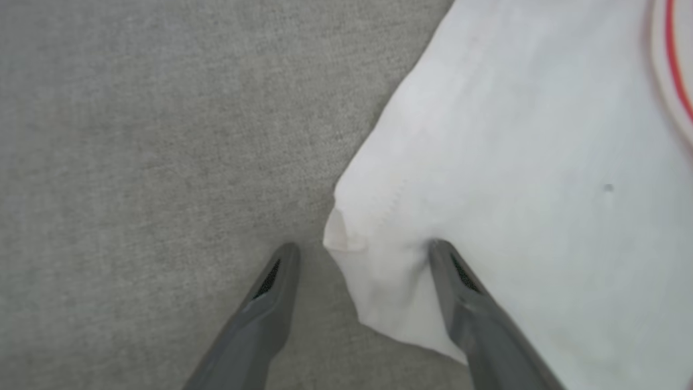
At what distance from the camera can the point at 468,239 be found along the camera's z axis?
9.7 cm

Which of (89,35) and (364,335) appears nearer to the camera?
(364,335)

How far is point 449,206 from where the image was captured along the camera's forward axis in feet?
0.32

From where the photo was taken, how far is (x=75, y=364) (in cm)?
9.4

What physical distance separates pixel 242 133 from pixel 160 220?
0.119 ft

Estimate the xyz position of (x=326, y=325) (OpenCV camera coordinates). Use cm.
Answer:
(-0.5, 3.6, 9.0)

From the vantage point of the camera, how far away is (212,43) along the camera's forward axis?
11.8cm

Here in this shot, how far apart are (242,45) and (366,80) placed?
46 millimetres

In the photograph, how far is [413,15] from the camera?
0.363ft

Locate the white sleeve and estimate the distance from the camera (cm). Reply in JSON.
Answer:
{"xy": [543, 170], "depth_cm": 9.6}

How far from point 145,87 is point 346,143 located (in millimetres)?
74

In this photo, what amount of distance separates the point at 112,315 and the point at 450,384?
0.10 meters

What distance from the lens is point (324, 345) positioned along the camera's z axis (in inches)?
3.49

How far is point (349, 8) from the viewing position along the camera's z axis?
11.5 cm

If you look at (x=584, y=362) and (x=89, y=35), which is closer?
(x=584, y=362)

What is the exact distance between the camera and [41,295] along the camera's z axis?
10.1 centimetres

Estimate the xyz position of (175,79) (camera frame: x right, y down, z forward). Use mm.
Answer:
(-58, -39, 116)
